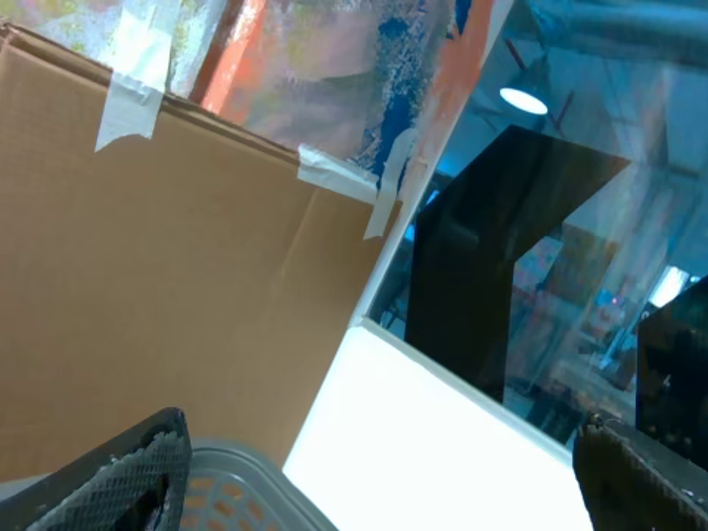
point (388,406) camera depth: 83.4 centimetres
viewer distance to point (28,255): 43.9 centimetres
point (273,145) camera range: 58.3 centimetres
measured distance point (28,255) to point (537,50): 76.5 centimetres
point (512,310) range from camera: 75.3 centimetres
